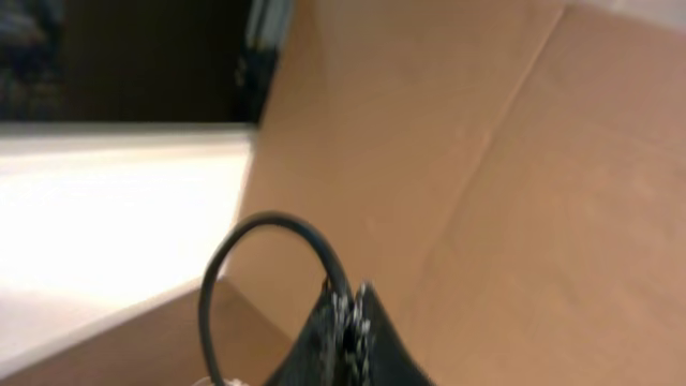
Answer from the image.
The surface at 221,28 lies at roughly 1.663 metres from the camera.
The surface at 403,184 is at a depth of 0.578 metres.
The surface at 524,262 lies at a distance from the surface at 403,184 of about 0.213 metres.
